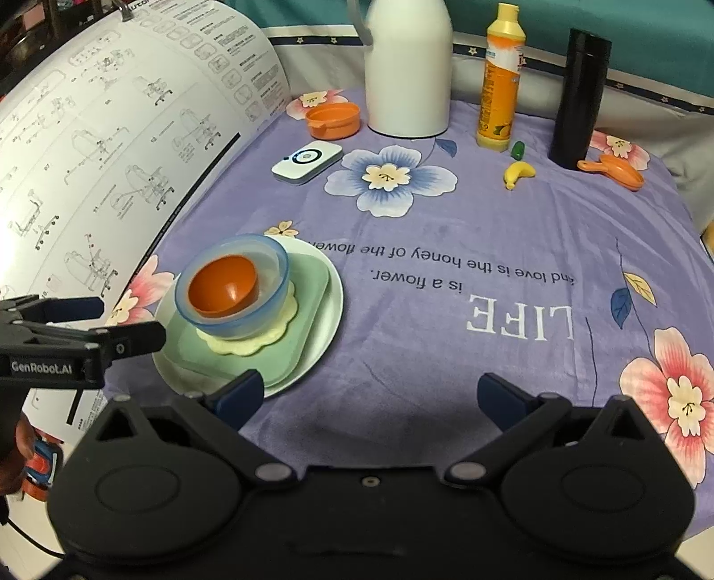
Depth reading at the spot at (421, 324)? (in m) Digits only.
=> 0.276
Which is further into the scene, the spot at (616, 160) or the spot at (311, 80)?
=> spot at (311, 80)
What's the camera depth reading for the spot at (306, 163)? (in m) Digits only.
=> 0.423
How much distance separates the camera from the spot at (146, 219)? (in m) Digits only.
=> 0.385
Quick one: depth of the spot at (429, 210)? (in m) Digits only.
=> 0.371
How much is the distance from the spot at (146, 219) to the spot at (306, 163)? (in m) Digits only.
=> 0.245
